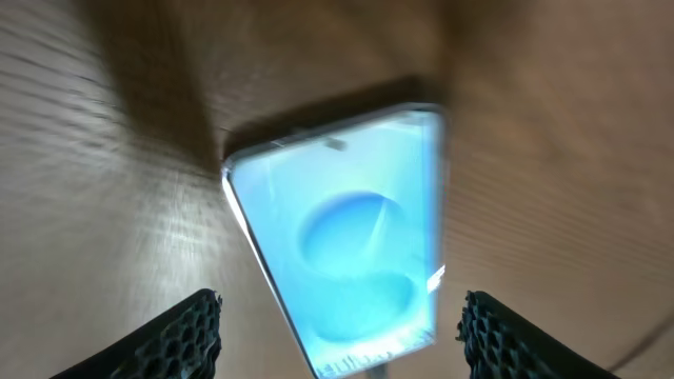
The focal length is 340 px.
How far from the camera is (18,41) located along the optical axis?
3.11 inches

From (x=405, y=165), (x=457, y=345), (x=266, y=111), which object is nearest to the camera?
(x=266, y=111)

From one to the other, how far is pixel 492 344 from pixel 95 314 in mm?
136

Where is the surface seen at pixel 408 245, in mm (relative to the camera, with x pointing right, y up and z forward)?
(30, -25, 151)

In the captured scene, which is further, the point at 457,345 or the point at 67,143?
the point at 457,345

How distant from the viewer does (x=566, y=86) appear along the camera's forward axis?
0.463ft

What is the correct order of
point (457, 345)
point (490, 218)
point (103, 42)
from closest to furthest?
1. point (103, 42)
2. point (490, 218)
3. point (457, 345)

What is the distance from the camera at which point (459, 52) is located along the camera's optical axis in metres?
0.117

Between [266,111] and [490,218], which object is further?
[490,218]

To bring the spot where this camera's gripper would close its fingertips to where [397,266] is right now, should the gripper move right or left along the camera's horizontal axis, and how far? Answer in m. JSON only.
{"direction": "right", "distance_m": 0.027}

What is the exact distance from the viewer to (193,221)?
4.67 inches

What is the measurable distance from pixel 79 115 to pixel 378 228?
0.105 meters

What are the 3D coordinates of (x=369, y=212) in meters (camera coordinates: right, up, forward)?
(0.011, -0.009, 0.133)

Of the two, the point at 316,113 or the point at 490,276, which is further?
the point at 490,276

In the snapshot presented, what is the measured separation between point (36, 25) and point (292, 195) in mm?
78

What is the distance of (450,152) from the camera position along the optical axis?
140 millimetres

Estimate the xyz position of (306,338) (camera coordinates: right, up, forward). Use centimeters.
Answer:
(-1.6, -7.3, 16.7)

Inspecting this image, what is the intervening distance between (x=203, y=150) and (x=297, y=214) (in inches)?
1.50

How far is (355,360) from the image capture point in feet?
0.627

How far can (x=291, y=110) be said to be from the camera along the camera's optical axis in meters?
0.109

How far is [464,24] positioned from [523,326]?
0.304 ft

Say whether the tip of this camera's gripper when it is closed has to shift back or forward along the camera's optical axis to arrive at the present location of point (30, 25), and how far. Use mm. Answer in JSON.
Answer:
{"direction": "back", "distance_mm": 17}

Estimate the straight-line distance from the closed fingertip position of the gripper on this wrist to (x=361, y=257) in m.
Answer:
0.052

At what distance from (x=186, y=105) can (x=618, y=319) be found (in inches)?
15.82

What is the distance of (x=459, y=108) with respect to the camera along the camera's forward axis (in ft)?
0.425

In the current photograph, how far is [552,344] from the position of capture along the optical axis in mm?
65

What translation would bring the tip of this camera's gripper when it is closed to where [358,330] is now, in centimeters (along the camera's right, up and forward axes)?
(1.1, -3.8, 8.0)
